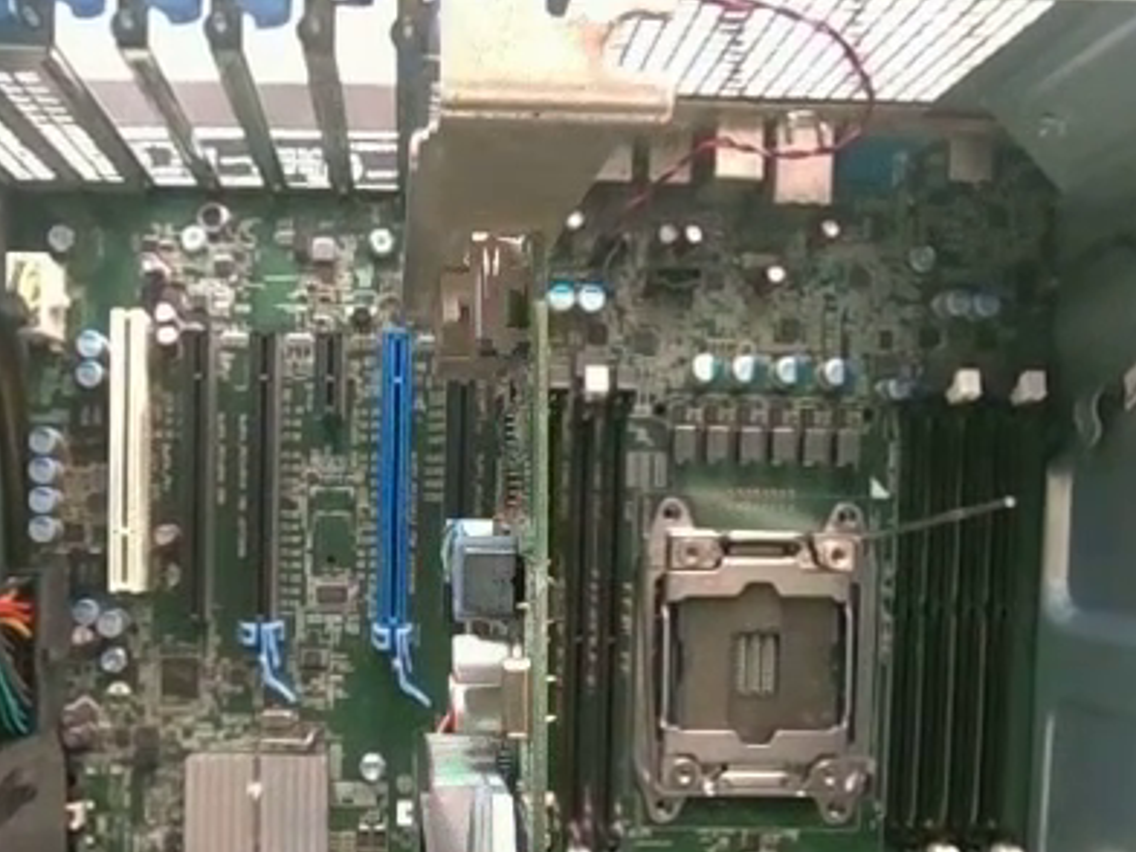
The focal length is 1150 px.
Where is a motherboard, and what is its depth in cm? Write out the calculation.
Pixel: (781, 401)
Edges: (72, 615), (1031, 602)
Span in the image = √((1031 − 72)² + (615 − 602)²) = 959 px
True span ≈ 30.5 cm
Depth = focal length × true span / span in the image = 1150 × 30.5 / 959 = 36.6 cm
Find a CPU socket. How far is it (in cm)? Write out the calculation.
Pixel: (754, 627)
Edges: (754, 531), (754, 795)
Span in the image = 795 − 531 = 264 px
True span ≈ 8.4 cm
Depth = focal length × true span / span in the image = 1150 × 8.4 / 264 = 36.6 cm
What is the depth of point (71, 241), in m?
0.355
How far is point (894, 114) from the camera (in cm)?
33.0
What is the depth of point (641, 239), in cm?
35.5
